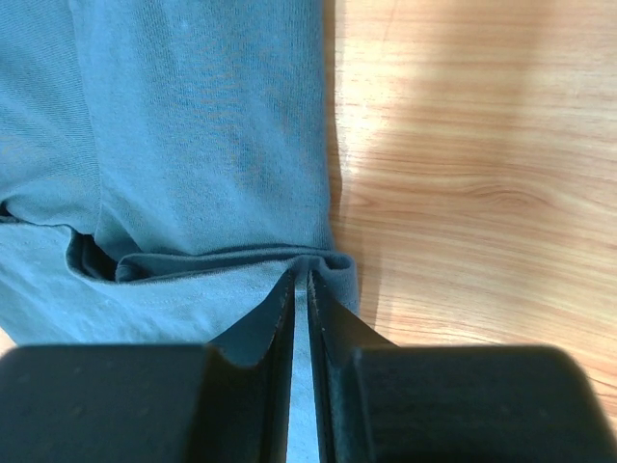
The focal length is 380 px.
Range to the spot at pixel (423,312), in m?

About 0.14 m from the camera.

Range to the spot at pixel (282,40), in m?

About 0.10 m from the camera.

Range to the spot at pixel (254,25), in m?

About 0.10 m from the camera.

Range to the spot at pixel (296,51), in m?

About 0.10 m from the camera.

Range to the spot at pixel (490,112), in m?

About 0.10 m from the camera.

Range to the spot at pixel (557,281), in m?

About 0.11 m from the camera.

